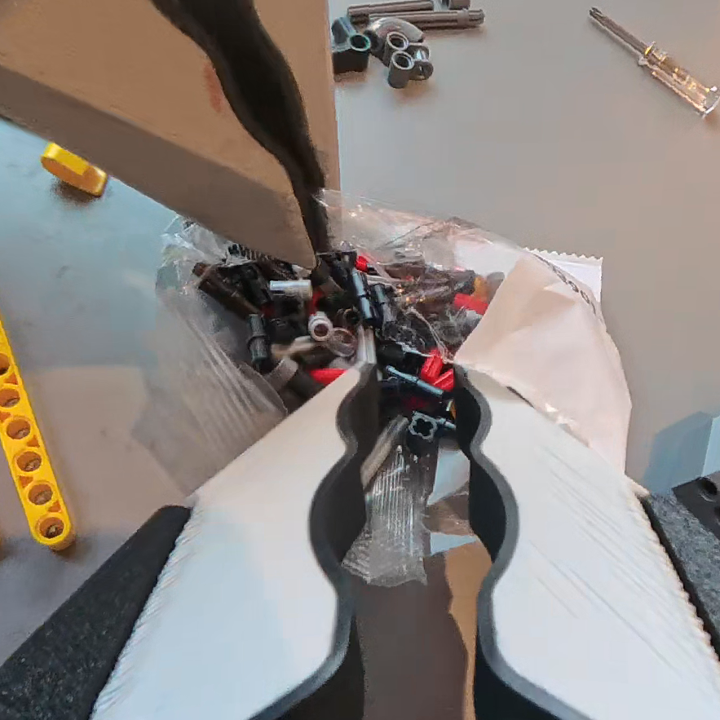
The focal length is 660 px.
Question: Would the small screwdriver at pixel <658, 64> be farther from the viewpoint than the spot at <147, 104>? (yes/no)
Answer: Yes.

Question: Can you tell how far the spot at <668, 431> is from the camera, in cm?
Answer: 19.4 cm.

Question: How far does the spot at <572, 605> lie from the point of view of this shot, in cm?
Answer: 7.4 cm.

Question: i need the depth for the spot at <638, 457>
I need it in cm.
Answer: 18.8 cm.

Question: Does the spot at <581, 318> lie farther from the camera than the spot at <324, 72>? (yes/no)
Answer: Yes.

